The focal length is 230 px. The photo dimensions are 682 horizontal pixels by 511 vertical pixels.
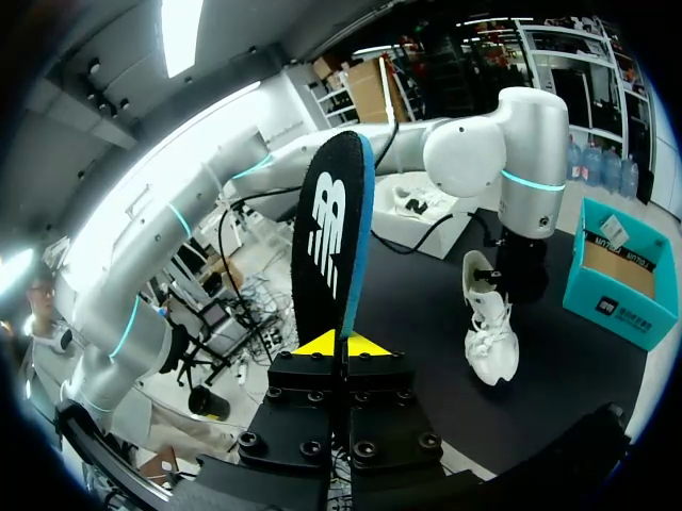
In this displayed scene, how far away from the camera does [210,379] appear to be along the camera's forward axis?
1586 millimetres

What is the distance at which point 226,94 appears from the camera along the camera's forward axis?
10.829 feet

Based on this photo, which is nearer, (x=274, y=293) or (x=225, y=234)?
(x=274, y=293)

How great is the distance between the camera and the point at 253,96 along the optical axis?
12.255 feet

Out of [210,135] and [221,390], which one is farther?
[210,135]

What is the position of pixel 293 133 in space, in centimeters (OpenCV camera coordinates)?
(-106.1, -254.2, 434.0)

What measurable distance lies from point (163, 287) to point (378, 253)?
207.8 cm

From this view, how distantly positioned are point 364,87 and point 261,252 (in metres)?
3.033

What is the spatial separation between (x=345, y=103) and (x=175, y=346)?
508.9 centimetres

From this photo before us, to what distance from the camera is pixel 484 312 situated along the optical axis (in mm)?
332

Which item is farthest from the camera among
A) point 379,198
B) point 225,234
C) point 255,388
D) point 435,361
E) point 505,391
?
point 225,234

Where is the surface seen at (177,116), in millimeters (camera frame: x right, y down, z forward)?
(-3215, -2619, 2907)

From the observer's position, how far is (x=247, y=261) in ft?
10.300

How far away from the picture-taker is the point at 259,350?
67.46 inches

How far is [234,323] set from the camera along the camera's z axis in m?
1.686

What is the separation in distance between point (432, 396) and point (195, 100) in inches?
204.75

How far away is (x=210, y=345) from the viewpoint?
1598 millimetres
